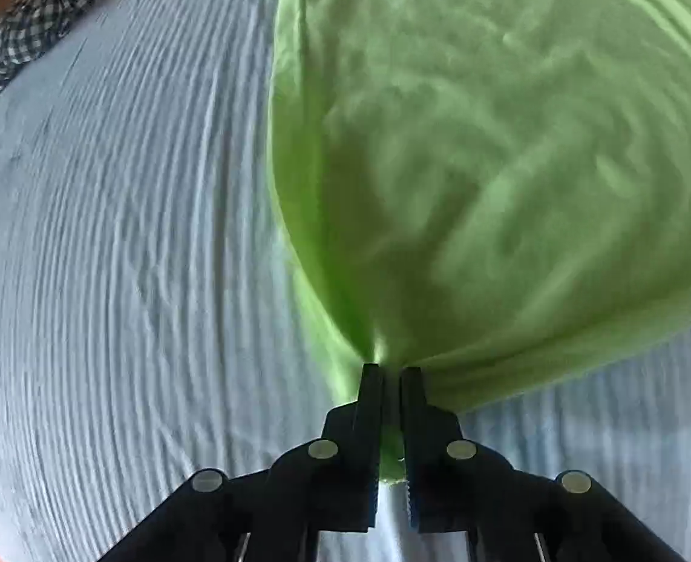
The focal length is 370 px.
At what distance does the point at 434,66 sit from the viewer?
165mm

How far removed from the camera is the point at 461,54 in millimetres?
165

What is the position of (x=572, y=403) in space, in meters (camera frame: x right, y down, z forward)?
(0.088, 0.049, 0.121)

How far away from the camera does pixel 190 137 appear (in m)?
0.181

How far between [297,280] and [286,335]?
0.073 ft

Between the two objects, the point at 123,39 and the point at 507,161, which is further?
the point at 123,39

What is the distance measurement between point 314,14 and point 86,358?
23.9cm

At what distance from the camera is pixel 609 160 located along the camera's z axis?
0.455 feet

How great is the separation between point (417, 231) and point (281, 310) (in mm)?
63

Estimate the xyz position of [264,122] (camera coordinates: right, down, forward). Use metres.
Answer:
(-0.043, -0.079, 0.174)

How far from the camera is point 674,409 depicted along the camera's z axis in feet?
0.356

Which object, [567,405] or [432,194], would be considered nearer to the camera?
[567,405]

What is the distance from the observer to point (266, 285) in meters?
0.151

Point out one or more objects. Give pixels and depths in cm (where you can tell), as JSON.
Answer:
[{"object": "lime-green T-shirt", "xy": [509, 114], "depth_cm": 15.2}, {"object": "pale ribbed sheet", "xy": [116, 235], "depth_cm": 17.5}, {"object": "bunched black-and-white checked cloth", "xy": [34, 27]}]

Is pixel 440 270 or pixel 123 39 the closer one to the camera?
pixel 440 270

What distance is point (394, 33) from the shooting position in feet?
0.576

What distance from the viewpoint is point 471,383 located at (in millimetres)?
128

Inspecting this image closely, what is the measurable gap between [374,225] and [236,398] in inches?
3.56
